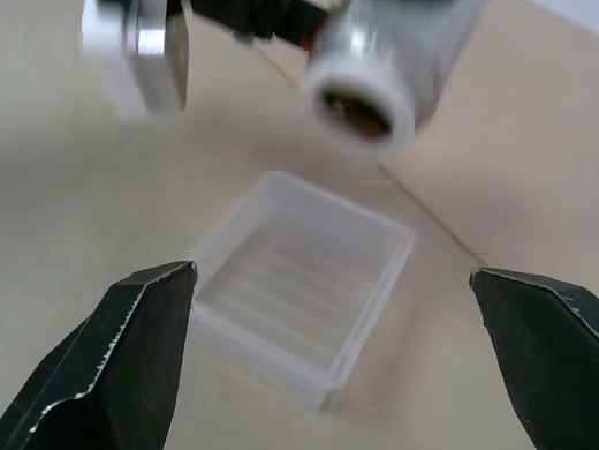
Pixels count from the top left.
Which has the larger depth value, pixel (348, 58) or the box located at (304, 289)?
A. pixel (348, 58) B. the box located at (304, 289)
B
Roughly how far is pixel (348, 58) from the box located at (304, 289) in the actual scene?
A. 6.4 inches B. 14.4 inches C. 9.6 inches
A
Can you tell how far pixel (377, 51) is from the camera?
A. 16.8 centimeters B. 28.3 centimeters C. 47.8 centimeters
A
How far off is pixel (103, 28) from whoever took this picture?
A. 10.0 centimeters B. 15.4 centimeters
B
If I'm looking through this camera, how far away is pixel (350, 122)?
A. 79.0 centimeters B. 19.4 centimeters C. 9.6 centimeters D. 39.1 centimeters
B
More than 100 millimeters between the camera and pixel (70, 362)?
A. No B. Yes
A
